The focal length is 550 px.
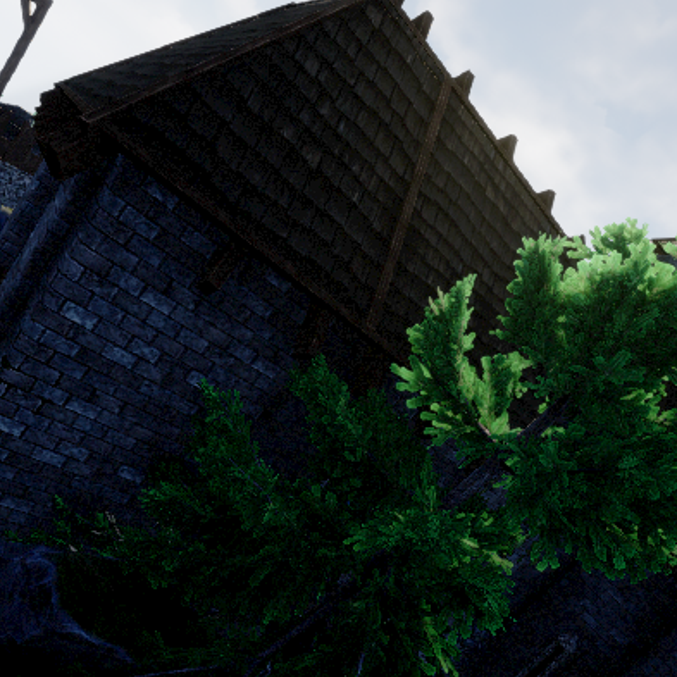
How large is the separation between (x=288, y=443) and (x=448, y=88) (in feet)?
16.7

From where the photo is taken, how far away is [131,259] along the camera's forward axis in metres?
5.47

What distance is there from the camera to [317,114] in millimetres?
6242

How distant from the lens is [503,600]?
3221 millimetres

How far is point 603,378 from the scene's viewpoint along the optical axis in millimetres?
4224

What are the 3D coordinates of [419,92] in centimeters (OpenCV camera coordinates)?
(93, -300, 754)

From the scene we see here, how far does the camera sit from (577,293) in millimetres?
4338

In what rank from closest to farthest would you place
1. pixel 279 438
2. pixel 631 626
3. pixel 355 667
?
pixel 355 667 → pixel 279 438 → pixel 631 626

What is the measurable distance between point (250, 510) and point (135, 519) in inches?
154

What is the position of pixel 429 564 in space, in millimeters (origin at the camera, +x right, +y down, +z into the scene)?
(583, 1488, 3557)

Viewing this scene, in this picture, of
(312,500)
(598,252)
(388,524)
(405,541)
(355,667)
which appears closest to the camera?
(405,541)

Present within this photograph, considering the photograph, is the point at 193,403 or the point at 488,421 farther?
the point at 193,403

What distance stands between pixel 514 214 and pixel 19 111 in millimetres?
30834

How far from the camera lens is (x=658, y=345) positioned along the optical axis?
417 centimetres

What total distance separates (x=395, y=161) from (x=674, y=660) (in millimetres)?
10137

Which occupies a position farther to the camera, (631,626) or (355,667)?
(631,626)

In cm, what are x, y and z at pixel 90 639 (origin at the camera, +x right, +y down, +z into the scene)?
(-176, 214, 347)

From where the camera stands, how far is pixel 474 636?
11.7 m

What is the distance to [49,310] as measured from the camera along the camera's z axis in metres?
5.28

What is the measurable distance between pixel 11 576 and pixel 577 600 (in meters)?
11.8

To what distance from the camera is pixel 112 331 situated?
5.65m

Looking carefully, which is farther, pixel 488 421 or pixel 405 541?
pixel 488 421

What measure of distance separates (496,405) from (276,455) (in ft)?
10.5
